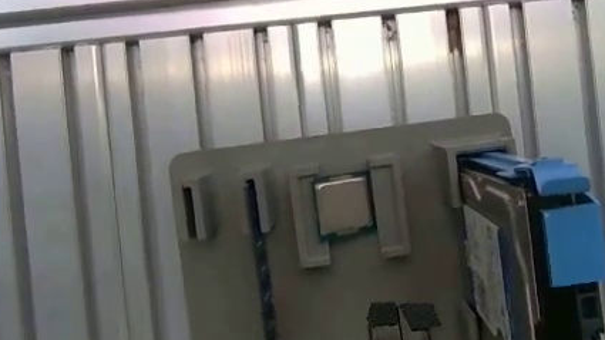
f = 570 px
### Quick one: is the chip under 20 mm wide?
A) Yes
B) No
B) No

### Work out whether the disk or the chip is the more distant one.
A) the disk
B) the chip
B) the chip

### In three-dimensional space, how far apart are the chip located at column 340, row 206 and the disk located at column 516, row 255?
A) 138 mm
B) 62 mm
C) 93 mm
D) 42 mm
A) 138 mm

